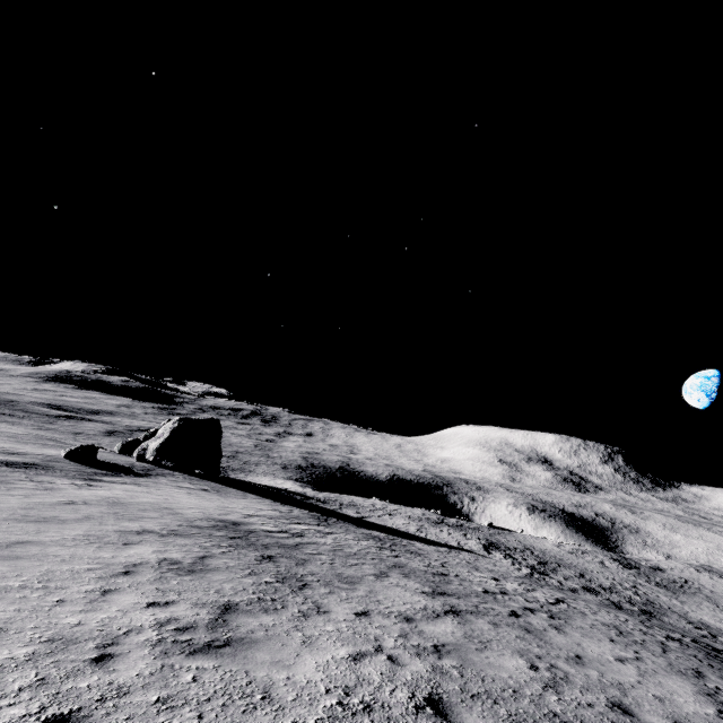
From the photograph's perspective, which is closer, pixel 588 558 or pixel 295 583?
pixel 295 583

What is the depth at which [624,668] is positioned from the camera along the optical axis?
877cm

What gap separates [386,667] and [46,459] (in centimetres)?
3006

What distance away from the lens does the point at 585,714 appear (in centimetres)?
561

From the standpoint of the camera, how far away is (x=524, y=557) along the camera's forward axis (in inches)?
1415

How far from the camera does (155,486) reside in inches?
942

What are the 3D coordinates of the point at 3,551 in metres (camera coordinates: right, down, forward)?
(-7.59, 4.04, 7.67)

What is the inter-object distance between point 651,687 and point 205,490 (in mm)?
26861

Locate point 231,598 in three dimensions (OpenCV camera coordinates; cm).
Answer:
(-268, 487, 744)

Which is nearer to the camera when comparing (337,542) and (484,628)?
(484,628)

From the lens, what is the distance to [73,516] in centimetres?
1191

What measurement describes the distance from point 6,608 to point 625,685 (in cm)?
1130

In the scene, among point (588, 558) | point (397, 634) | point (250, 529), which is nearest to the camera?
point (397, 634)

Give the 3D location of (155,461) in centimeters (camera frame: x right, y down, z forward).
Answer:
(-2005, 972, 3516)

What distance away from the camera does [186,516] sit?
15602mm

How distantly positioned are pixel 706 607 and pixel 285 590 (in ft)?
147

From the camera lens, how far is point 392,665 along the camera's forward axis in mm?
5637

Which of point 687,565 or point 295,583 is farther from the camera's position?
point 687,565

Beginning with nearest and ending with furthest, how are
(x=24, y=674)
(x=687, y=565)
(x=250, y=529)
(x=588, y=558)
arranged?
(x=24, y=674)
(x=250, y=529)
(x=588, y=558)
(x=687, y=565)

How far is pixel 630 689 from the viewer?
7344mm

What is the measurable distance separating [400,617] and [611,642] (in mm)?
8091

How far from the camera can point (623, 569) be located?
42125 millimetres

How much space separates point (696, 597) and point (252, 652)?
51.4 meters
